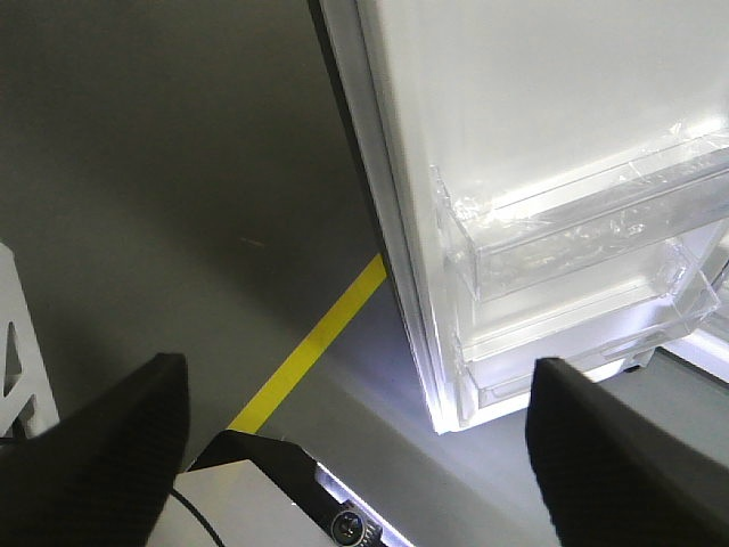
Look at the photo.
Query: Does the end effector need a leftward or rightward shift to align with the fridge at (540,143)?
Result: right
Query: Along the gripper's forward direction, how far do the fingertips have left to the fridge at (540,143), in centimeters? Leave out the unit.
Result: 31.9
